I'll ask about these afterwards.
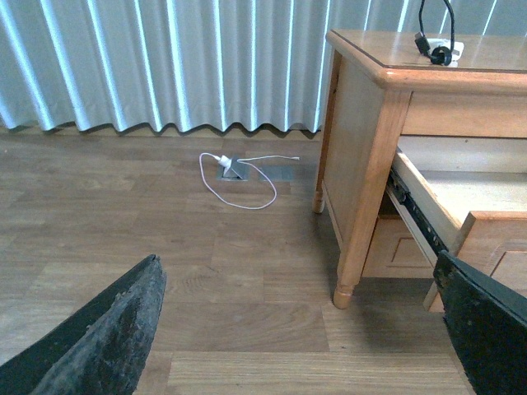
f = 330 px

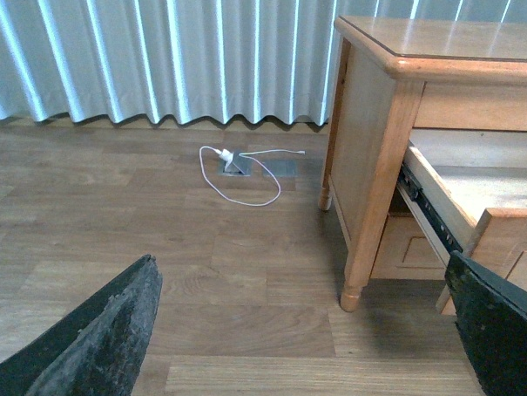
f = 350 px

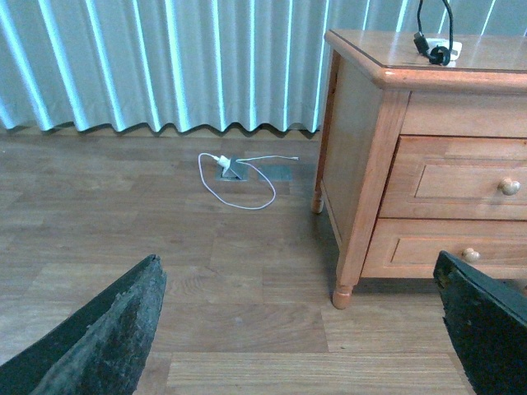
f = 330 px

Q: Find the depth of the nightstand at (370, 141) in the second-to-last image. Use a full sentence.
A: The z-distance from the camera to the nightstand at (370, 141) in the second-to-last image is 2ft.
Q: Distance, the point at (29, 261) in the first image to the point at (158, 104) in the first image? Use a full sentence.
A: The segment joining the point at (29, 261) in the first image and the point at (158, 104) in the first image has a length of 3ft.
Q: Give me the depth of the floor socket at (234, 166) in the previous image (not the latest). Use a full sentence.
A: The estimated depth of the floor socket at (234, 166) in the previous image (not the latest) from the camera is 4ft.
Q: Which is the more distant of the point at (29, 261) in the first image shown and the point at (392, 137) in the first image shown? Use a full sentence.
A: Measured from the camera, the farther of the point at (29, 261) in the first image shown and the point at (392, 137) in the first image shown is the point at (29, 261) in the first image shown.
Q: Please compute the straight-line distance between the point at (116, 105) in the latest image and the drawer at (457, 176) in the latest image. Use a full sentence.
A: The point at (116, 105) in the latest image and the drawer at (457, 176) in the latest image sit about 4ft from each other.
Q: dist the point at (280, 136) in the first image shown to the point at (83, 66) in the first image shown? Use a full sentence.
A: The vector from the point at (280, 136) in the first image shown to the point at (83, 66) in the first image shown has a length of 3ft.
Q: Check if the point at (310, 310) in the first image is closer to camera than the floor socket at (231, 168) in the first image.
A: Yep
